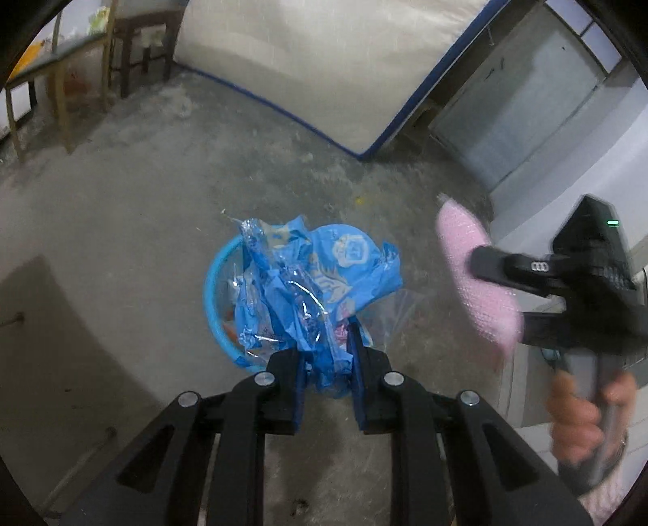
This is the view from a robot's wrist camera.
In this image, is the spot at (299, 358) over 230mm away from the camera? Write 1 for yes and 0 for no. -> 0
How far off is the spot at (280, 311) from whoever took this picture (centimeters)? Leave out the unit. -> 11.1
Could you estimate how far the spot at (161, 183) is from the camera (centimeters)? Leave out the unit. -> 56.5
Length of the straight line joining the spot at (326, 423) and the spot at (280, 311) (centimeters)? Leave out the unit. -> 47.1
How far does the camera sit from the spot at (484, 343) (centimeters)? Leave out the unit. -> 81.5
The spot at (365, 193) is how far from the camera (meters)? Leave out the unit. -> 0.902
